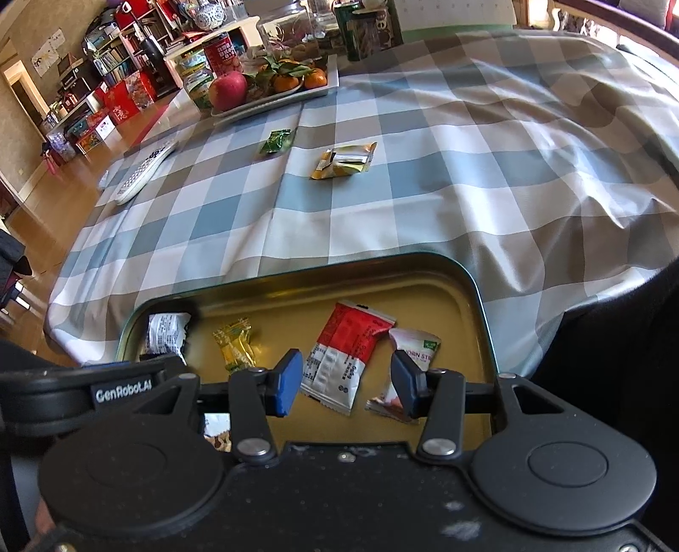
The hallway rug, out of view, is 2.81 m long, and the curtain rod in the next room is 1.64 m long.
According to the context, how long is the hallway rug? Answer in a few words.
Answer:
2.81 m long.
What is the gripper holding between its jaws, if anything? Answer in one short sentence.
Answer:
It isn't holding anything, as its jaws are open.
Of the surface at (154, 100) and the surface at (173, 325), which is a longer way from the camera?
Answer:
The surface at (154, 100)
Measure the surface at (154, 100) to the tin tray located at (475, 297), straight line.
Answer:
About 122.4 inches
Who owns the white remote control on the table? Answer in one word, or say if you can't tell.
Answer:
Unknown; the photo can't show who owns it.
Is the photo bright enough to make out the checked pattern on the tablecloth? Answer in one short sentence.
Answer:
Yes, the light is good enough to see the checked pattern clearly.
